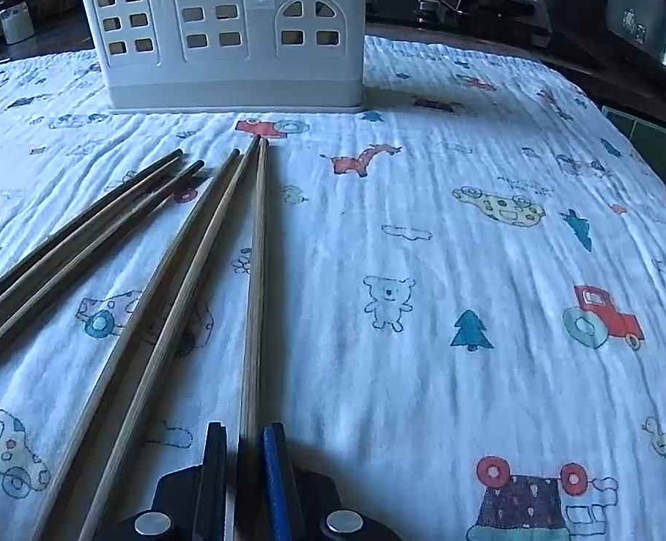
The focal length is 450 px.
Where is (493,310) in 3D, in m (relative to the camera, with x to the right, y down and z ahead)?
(0.063, 0.014, 0.169)

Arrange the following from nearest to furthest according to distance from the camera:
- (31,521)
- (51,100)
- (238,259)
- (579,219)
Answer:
(31,521) → (238,259) → (579,219) → (51,100)

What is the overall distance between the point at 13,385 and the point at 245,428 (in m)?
0.087

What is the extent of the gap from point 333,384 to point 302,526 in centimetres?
6.5

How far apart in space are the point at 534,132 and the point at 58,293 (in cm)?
32.7

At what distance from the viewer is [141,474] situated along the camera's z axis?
0.111m

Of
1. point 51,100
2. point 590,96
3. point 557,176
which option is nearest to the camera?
point 557,176

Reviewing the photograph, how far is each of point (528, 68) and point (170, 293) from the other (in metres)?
0.474

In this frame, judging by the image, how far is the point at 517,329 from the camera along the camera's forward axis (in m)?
0.163

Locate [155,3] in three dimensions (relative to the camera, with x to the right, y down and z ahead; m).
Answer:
(-0.103, -0.179, 0.241)

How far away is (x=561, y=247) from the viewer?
20.4cm

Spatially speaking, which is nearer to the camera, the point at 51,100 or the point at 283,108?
the point at 283,108

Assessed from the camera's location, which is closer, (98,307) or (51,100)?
(98,307)

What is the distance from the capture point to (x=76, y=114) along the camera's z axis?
304 millimetres

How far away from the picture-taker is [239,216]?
19.9cm

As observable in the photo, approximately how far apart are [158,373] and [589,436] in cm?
14.9

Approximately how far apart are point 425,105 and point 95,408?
29.6cm

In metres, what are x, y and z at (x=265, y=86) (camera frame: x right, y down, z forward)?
(-0.040, -0.124, 0.283)

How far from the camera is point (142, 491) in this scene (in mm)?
107

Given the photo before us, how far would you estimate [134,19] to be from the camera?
250 mm

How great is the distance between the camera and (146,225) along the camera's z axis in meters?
0.193

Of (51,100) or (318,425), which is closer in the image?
(318,425)

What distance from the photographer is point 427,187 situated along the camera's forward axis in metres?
0.227
